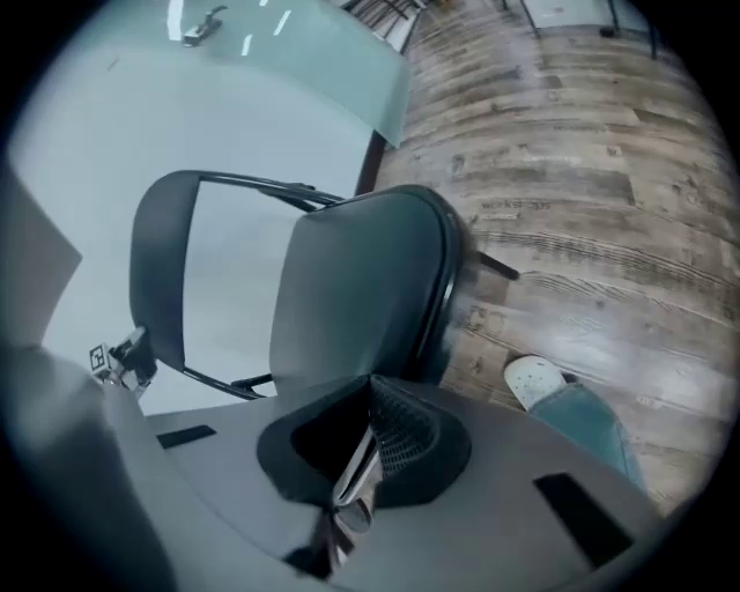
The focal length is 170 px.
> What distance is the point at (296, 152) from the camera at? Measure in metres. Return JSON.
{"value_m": 0.571}
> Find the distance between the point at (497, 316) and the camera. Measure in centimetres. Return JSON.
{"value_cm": 39.9}
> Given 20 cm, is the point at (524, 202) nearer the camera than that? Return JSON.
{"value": false}
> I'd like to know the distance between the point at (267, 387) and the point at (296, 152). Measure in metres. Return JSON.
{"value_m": 1.038}
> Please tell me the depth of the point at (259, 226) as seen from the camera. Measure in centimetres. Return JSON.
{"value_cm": 56.1}
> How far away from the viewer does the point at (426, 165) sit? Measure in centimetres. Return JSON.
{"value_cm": 61.6}
